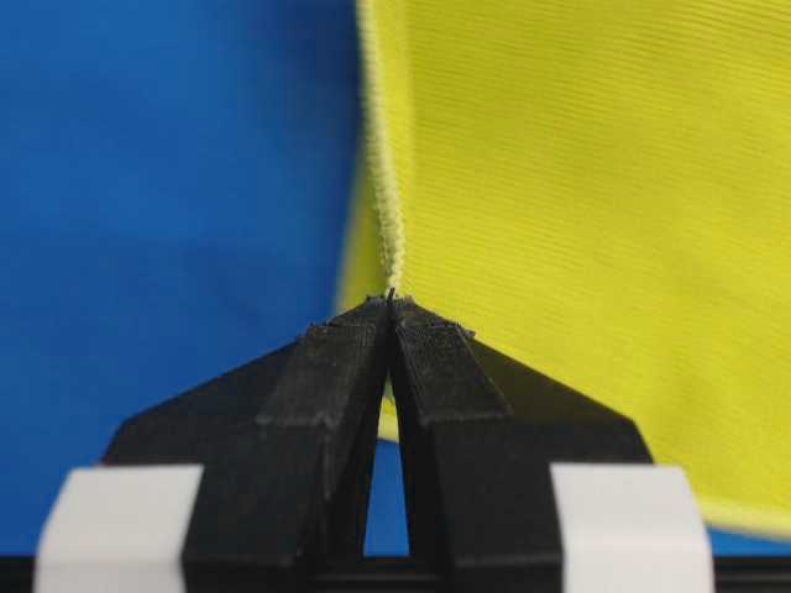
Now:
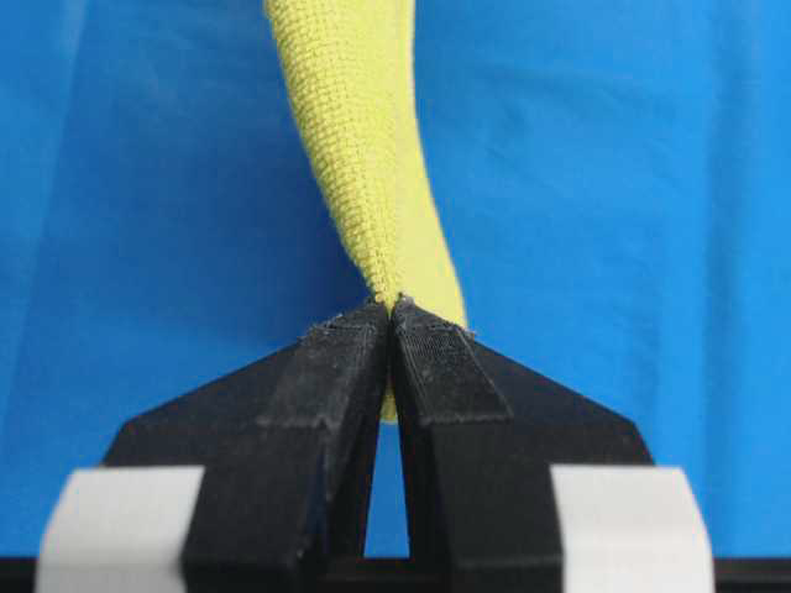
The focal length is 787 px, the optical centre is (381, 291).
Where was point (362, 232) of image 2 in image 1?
moved
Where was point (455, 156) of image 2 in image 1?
out of view
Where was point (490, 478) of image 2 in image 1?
on the gripper
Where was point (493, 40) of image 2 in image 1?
out of view
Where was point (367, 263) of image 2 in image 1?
moved
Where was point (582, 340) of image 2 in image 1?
out of view
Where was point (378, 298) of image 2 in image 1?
moved
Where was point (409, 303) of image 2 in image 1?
moved
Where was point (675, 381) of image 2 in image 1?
out of view
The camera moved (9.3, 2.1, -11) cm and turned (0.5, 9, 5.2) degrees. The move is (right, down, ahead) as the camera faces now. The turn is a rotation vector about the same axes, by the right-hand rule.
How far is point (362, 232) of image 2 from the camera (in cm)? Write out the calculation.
Same point in image 1: it moved, so can't triangulate
Estimated depth ~ 15.7 cm
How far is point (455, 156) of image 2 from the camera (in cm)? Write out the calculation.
Same point in image 1: out of view, so can't triangulate
Estimated depth ~ 33.8 cm
